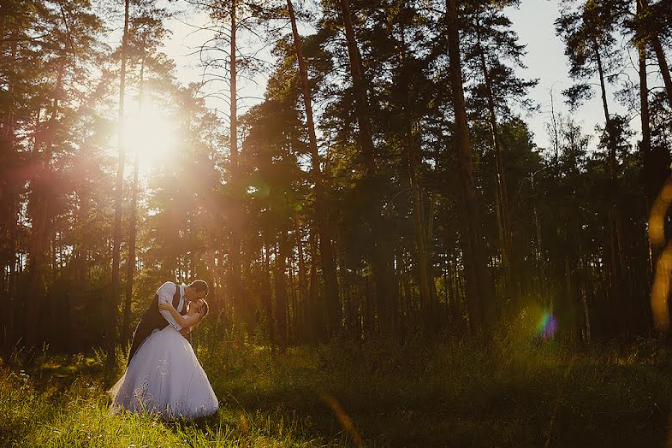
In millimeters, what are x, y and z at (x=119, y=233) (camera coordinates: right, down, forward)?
(-8773, 403, 21975)

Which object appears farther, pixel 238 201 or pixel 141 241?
pixel 141 241

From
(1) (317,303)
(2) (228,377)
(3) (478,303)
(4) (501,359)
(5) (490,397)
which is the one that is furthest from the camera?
(1) (317,303)

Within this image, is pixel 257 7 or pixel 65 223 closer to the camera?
pixel 257 7

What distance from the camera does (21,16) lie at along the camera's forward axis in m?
11.9

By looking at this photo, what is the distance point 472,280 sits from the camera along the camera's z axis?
53.1 ft

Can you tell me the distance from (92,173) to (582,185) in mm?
27799

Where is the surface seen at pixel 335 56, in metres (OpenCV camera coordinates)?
(-0.03, -6.29, 20.32)

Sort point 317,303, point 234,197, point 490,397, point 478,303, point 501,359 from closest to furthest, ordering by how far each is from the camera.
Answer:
point 490,397 < point 501,359 < point 478,303 < point 234,197 < point 317,303

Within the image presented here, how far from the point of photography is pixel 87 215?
3077cm

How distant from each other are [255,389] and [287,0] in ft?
39.9

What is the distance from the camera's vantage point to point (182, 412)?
762cm

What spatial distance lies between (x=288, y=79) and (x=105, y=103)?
9.65 meters

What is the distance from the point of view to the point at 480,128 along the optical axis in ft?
81.9

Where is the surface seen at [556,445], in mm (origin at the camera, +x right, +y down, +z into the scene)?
(2559, 2584, 6179)

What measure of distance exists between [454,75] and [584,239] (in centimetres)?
2327

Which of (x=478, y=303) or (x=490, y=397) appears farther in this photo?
(x=478, y=303)

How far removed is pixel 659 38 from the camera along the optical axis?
13.8 metres

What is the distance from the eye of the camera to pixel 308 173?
20.7m

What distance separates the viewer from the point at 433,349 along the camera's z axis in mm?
11096

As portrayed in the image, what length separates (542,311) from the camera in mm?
12520

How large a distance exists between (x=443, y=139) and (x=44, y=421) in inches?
659

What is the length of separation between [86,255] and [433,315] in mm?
28874
